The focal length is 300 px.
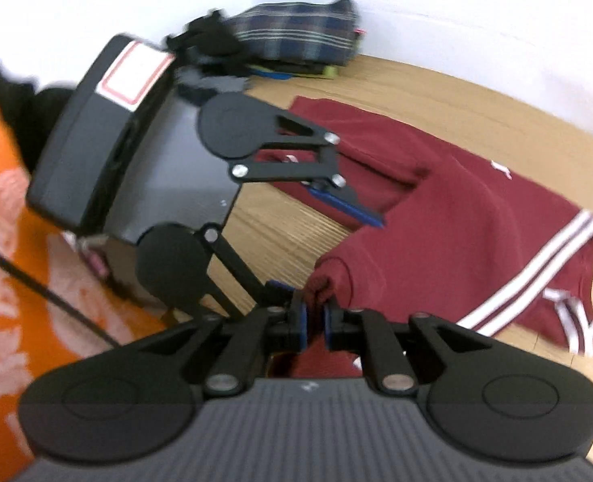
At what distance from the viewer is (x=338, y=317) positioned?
0.355ft

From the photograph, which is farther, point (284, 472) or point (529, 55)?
point (529, 55)

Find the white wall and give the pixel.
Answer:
(467, 23)

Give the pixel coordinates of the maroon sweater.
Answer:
(459, 232)

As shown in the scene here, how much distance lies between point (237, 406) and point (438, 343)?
0.184 ft

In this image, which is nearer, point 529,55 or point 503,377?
point 503,377

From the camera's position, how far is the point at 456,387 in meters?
0.054

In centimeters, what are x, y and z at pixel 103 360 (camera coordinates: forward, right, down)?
(6.3, -5.2, 3.1)

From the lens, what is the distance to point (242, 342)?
0.264ft

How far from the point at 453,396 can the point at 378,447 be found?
0.86 inches

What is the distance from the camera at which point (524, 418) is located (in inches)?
1.55

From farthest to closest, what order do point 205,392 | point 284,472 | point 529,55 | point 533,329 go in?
point 529,55 → point 533,329 → point 205,392 → point 284,472

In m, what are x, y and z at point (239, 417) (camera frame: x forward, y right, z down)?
(0.050, -0.012, 0.034)

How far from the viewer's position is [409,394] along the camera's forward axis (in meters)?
0.055

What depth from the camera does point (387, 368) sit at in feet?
0.214

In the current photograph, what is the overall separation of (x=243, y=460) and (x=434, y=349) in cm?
5.7

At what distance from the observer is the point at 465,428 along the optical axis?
1.64 inches

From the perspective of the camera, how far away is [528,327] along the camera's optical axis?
30.5 centimetres

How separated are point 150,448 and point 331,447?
0.033 meters

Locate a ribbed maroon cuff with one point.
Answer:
(322, 287)
